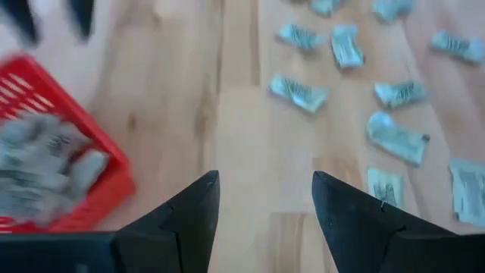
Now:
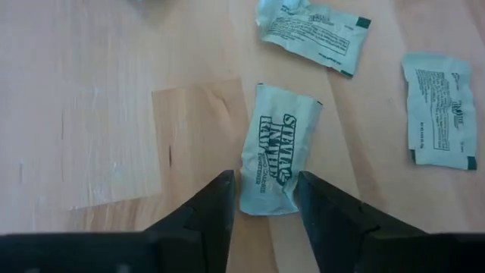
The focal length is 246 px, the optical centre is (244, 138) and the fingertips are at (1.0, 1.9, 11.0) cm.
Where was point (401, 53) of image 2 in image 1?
[448, 159]
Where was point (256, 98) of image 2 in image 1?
[368, 174]
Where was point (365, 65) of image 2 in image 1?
[427, 162]
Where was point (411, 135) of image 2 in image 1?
[455, 204]
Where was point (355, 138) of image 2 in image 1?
[422, 202]
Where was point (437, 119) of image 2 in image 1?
[472, 198]
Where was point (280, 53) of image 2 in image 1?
[380, 149]
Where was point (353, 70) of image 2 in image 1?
[420, 164]
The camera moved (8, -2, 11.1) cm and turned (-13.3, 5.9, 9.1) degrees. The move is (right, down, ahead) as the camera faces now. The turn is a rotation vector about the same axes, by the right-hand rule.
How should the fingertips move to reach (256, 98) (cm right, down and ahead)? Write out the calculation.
Same point in image 1: (368, 174)
Lens distortion: small
Without the rotation = (368, 174) rotated by (13.3, -5.9, -9.1) degrees = (337, 99)
Shift in x = 337 - 256 = 81 px
Pixels from centre = 337 - 244 = 93 px
Depth = (focal length * move right - pixels from centre * move ahead) / shift = (246 * 8 - 93 * 11.1) / 81 = (1968 - 1032.3) / 81 = 935.7 / 81 = 11.6 cm
Right of the camera = (x - centre x) * depth / focal length = (256 - 244) * 11.6 / 246 = 0.6 cm
Down from the camera = (y - centre y) * depth / focal length = (98 - 138) * 11.6 / 246 = -1.9 cm
Offset = (right, down, depth) - fingertips = (0.6, -1.9, 11.6) - (1.0, 1.9, 11.0) = (-0.4, -3.8, 0.6) cm
Would closing now pinch that exact spot? no
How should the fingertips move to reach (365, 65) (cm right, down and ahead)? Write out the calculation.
Same point in image 1: (427, 162)
Lens distortion: small, but there's too little parallax to triangulate reliably
Depth by eye: about 12.4 cm
Right of the camera = (x - centre x) * depth / focal length = (365 - 244) * 12.4 / 246 = 6.1 cm
Down from the camera = (y - centre y) * depth / focal length = (65 - 138) * 12.4 / 246 = -3.7 cm
Offset = (right, down, depth) - fingertips = (6.1, -3.7, 12.4) - (1.0, 1.9, 11.0) = (5.1, -5.6, 1.4) cm
Would closing now pinch that exact spot? no
